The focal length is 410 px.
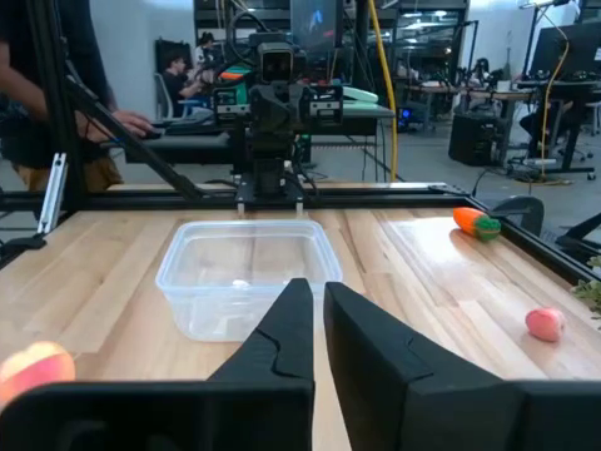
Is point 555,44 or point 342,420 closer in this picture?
point 342,420

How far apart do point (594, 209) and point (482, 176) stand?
125.0 cm

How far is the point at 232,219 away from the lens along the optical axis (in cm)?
70.4

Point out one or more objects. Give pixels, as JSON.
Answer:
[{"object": "person", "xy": [24, 75]}]

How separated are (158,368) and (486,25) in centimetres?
573.9

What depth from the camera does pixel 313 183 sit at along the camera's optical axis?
0.796 m

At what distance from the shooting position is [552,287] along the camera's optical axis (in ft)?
1.677

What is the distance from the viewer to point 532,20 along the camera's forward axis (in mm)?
4733

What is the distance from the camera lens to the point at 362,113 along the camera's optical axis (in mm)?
1056

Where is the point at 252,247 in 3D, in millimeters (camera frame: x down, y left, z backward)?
(27, 61, -505)

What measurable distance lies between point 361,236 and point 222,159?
56.9cm

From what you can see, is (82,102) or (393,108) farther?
(393,108)

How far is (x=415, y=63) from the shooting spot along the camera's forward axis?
5254 millimetres

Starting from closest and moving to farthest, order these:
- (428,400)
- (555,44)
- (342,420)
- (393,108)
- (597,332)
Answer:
1. (428,400)
2. (342,420)
3. (597,332)
4. (393,108)
5. (555,44)

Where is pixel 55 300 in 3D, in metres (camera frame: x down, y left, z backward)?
(0.085, 0.280, -0.440)

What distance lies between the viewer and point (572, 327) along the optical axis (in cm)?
43.0

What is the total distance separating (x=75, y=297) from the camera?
0.447 meters

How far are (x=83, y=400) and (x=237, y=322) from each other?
342 millimetres
